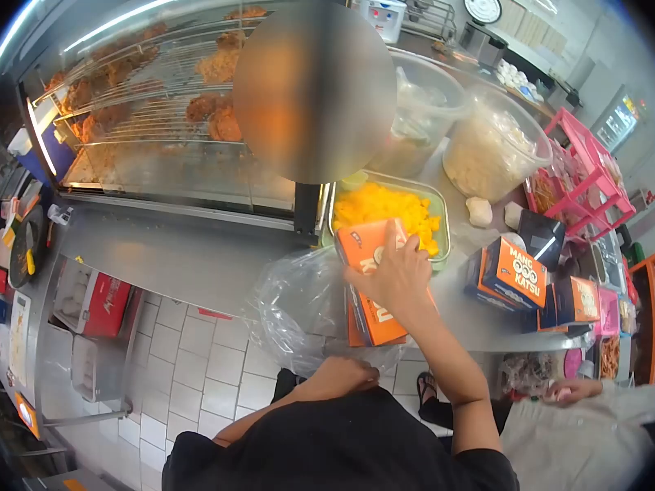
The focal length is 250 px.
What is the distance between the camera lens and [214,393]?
40.49 inches

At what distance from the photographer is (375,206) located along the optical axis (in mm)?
566

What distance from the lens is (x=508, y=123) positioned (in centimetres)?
51.4

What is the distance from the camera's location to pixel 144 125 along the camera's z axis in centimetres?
50.5

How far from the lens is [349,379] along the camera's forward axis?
31.4 centimetres

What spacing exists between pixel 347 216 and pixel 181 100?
591 millimetres

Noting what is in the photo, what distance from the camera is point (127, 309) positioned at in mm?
969

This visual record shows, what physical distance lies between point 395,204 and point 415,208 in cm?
5.4

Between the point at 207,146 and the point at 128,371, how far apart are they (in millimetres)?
1274

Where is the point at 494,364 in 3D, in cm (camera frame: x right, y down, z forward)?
(92.3, 64.1, 104.8)

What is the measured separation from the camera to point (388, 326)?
33.0 cm

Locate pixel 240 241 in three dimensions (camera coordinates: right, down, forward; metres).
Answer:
(-0.219, -0.012, 0.614)

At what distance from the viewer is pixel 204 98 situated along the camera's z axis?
0.458 m

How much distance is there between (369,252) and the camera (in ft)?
1.201

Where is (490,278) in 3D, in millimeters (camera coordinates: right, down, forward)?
(357, 68, 465)
